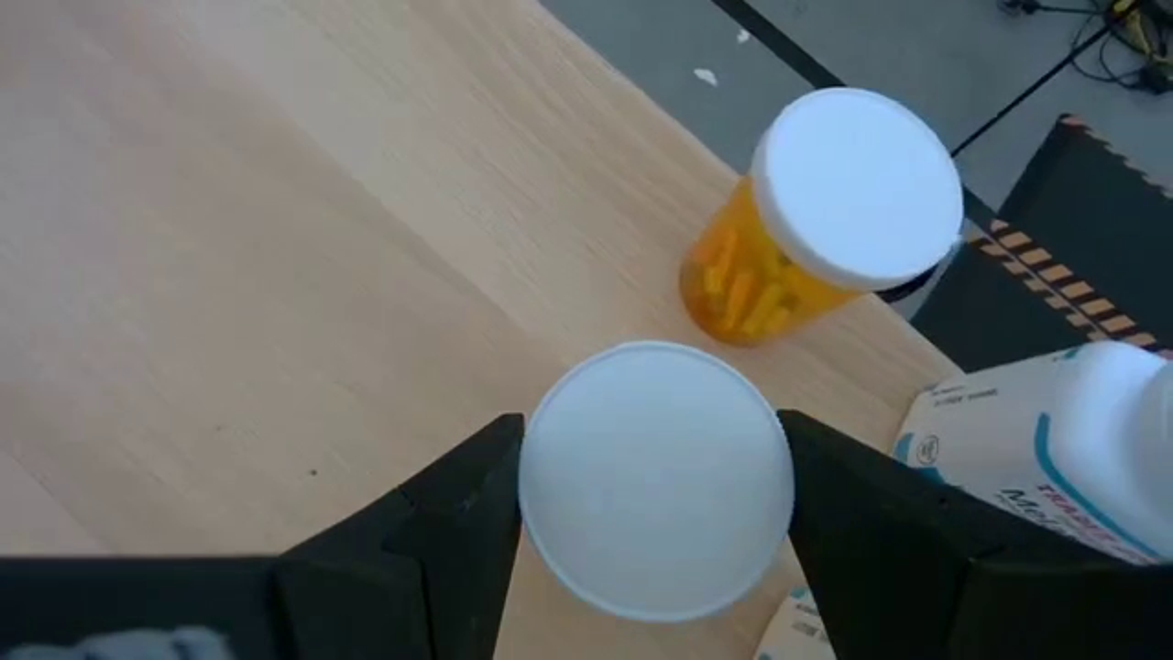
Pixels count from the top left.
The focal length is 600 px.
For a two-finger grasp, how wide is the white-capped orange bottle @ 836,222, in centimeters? Close to 4.0 centimeters.
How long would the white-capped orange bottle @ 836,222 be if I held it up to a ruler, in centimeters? Best guess, 6.8 centimeters.
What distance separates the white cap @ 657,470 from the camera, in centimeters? Roughly 9.6 centimeters from the viewpoint.
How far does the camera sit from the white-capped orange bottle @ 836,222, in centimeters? It's 11.8 centimeters away.
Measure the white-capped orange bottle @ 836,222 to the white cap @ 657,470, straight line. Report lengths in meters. Estimated: 0.063 meters.
